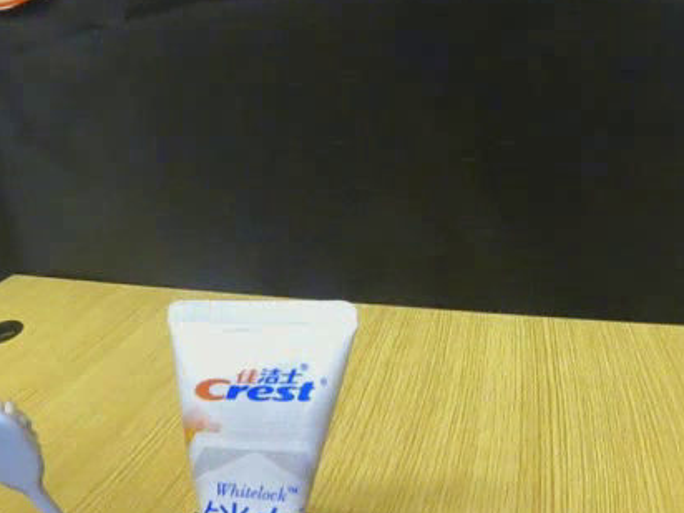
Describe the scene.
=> A mostly white Crest tube stands on a light wood-grain surface in front of a dark backdrop. Part of a pale bluish-grey object that looks like a toothbrush head shows at the lower left. A small dark object or opening is at the left edge of the surface.
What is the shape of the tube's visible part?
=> Flat-topped, narrowing downward
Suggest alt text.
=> A white Crest tube on a wood-grain tabletop against a black background.
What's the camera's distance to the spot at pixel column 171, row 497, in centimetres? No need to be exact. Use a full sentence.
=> The spot at pixel column 171, row 497 sits 28cm from the camera.
